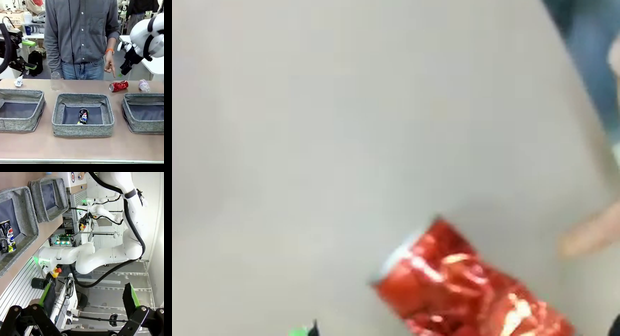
For the red can at pixel column 488, row 332 and the spot at pixel column 216, row 224, whose distance to the camera is larger? Answer in a sentence.

The spot at pixel column 216, row 224 is the farther one.

Please report the distance between the lens and the spot at pixel column 201, row 203. Tell me briefly.

28.7 cm or so.

What's the distance from my viewpoint to the spot at pixel column 326, row 111? Answer in a sentence.

The camera is 29.5 cm from the spot at pixel column 326, row 111.

